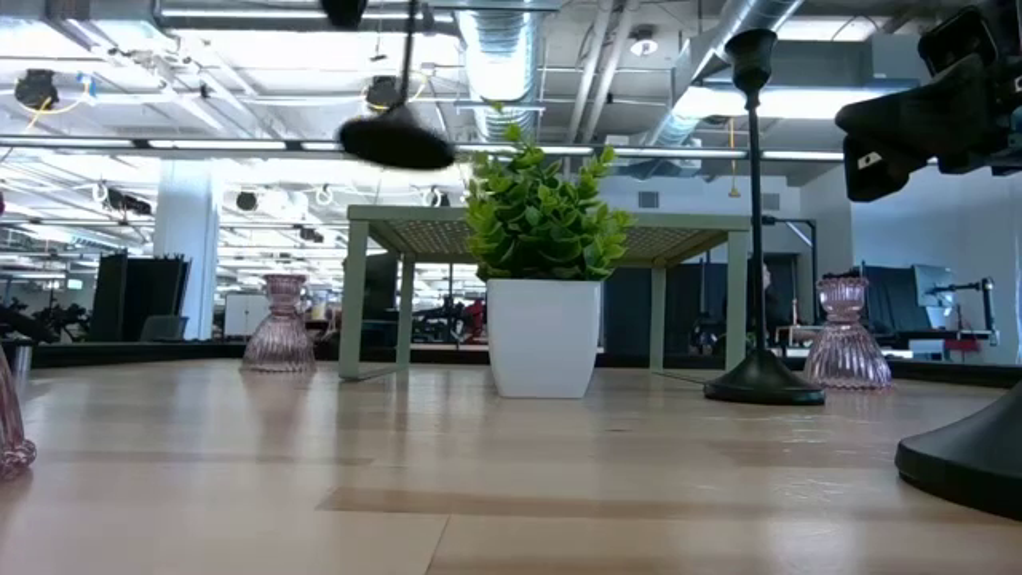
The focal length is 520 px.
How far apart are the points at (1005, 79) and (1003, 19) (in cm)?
4.9
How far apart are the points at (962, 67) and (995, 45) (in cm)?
3.8
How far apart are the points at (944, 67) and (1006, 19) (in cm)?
4.4
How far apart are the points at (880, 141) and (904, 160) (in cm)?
2.6
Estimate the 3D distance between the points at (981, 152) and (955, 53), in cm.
7.7
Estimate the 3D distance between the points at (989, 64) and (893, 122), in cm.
8.3
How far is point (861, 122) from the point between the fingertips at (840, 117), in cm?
1.3
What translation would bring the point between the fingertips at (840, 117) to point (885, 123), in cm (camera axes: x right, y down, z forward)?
2.3, 0.7, -1.0
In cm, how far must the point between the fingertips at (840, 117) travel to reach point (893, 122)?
3.1
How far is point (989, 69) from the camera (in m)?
0.35
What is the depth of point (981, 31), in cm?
35.0
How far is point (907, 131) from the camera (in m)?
0.34
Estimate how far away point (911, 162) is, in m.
0.36
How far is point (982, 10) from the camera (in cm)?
34.6
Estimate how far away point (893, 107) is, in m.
0.34
